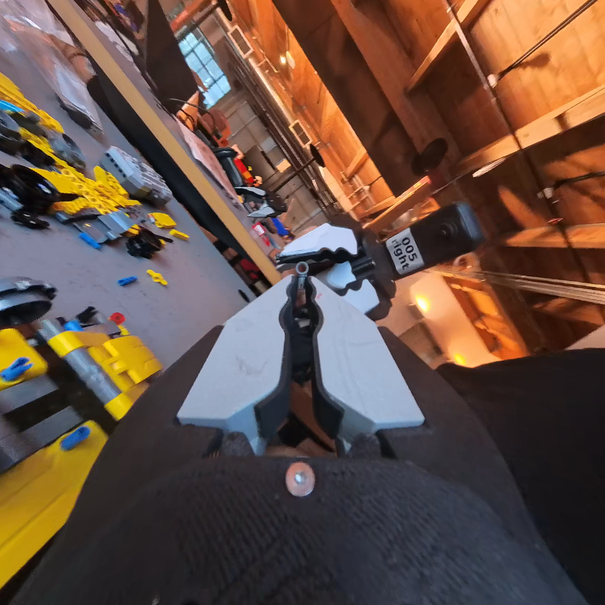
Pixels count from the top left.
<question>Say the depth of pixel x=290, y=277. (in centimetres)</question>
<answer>12.7 cm.</answer>
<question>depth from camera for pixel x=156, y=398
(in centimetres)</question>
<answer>6.9 cm.</answer>
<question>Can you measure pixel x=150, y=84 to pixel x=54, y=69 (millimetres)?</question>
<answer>398 mm.</answer>
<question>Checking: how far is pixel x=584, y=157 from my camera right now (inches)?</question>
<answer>93.4 in.</answer>
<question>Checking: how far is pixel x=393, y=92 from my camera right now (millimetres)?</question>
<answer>3415 mm.</answer>
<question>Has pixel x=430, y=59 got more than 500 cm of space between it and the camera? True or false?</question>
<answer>False.</answer>
